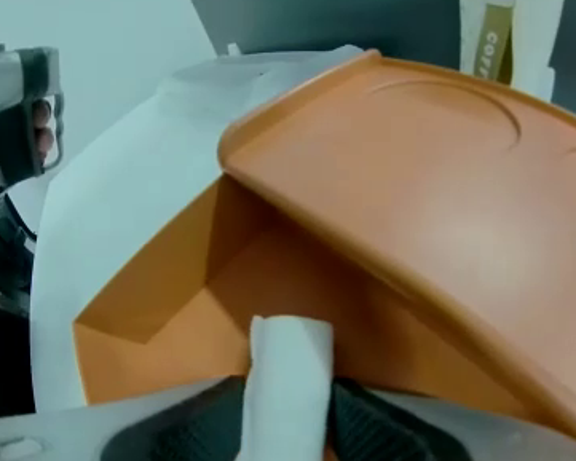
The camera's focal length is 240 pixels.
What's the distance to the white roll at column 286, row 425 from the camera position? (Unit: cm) 8.0 centimeters
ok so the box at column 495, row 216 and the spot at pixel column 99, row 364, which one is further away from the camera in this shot the spot at pixel column 99, row 364
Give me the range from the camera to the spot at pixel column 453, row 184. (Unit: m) 0.082 meters
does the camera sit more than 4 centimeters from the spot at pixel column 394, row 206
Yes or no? yes
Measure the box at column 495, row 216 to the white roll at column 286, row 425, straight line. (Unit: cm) 11.4 centimeters
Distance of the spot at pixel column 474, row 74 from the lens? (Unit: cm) 14.4 centimeters
